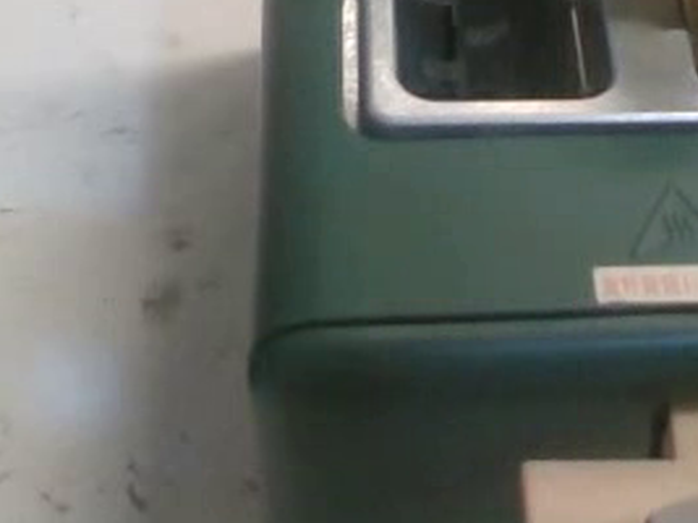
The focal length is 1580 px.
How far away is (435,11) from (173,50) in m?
0.122

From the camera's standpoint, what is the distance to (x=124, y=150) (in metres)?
0.449

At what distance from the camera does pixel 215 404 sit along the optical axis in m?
0.398

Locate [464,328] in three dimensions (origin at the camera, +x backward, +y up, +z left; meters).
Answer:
(-0.219, -0.009, -0.016)

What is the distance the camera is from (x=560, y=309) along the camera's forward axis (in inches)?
8.63

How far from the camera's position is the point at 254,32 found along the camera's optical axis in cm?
47.7

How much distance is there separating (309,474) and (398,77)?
62 mm

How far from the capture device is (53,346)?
409 millimetres

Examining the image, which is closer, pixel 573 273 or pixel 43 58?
pixel 573 273

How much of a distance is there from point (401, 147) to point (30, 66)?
256 mm

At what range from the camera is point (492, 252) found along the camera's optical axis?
0.225 meters

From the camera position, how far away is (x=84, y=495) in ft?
1.255

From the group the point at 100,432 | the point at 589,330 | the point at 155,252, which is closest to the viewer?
the point at 589,330

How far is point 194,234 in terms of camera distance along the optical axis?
431mm

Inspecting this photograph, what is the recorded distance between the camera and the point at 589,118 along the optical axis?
240 mm

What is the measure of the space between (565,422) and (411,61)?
0.216ft

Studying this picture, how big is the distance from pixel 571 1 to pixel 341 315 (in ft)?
0.299

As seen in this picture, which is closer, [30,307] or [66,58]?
[30,307]

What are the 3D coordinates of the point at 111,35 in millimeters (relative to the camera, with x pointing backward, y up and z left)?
(-476, 67, 70)

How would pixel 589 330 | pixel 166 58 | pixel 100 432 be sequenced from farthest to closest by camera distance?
1. pixel 166 58
2. pixel 100 432
3. pixel 589 330

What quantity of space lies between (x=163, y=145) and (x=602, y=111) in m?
0.228

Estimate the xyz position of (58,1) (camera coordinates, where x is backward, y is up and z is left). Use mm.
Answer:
(-485, 79, 87)

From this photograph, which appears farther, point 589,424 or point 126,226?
point 126,226
